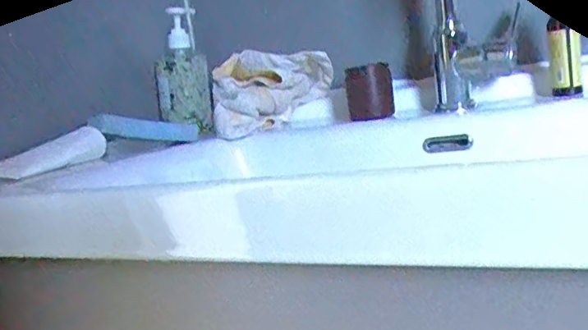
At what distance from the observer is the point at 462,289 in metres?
0.211

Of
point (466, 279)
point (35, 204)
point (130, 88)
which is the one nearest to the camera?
point (466, 279)

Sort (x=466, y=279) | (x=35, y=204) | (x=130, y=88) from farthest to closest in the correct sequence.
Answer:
(x=130, y=88), (x=35, y=204), (x=466, y=279)

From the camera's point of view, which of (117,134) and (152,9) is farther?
(152,9)

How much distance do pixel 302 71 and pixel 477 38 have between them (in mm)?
233

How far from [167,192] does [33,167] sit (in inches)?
8.83

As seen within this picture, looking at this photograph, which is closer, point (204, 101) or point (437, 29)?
point (437, 29)

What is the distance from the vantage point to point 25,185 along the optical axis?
0.532m

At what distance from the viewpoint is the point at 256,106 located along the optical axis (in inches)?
27.17

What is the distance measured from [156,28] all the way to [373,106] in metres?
0.324

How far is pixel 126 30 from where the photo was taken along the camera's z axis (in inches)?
24.02

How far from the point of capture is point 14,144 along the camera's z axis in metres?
0.491

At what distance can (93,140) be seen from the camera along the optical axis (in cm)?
56.2

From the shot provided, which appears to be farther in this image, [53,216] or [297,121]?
[297,121]

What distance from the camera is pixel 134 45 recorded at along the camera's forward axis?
0.654 meters

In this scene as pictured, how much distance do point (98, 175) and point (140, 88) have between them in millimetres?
171

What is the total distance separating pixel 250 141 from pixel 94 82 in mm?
212

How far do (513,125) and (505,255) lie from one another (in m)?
0.348

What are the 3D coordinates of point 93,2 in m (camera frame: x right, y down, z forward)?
(-0.182, -0.147, 0.467)

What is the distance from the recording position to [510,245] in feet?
0.639

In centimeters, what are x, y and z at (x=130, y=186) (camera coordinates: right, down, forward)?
(-20.7, 2.8, 65.0)

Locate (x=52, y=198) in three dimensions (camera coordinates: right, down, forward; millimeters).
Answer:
(-272, 38, 580)

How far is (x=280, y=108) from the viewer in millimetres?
704
